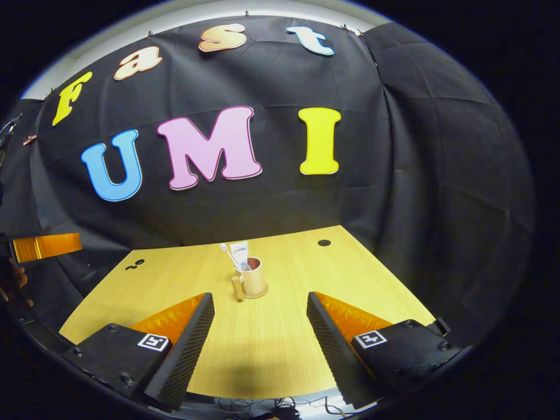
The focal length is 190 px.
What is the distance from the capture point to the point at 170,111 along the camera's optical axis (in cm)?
51.1

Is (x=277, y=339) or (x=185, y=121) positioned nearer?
(x=277, y=339)

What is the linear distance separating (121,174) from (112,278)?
536 millimetres

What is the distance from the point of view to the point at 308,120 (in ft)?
2.085

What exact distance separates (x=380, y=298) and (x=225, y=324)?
1.361 ft

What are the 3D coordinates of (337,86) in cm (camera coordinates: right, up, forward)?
(25.6, 57.0, 58.5)

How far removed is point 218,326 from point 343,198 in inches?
29.10

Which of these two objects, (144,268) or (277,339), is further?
(144,268)

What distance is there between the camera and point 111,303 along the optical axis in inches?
15.22

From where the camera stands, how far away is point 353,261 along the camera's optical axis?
601mm

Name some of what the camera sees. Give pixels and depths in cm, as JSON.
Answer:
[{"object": "thin round coaster", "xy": [256, 295], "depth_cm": 48.6}, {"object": "desk", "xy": [268, 344], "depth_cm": 31.3}]

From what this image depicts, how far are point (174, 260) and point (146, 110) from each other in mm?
731

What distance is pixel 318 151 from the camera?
69.7cm

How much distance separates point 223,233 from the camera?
2.641 ft

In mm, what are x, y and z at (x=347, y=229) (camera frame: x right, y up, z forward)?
(338, -107, 889)

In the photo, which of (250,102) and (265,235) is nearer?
(250,102)

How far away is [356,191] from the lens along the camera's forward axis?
80.2 centimetres

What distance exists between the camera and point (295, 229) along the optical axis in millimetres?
853
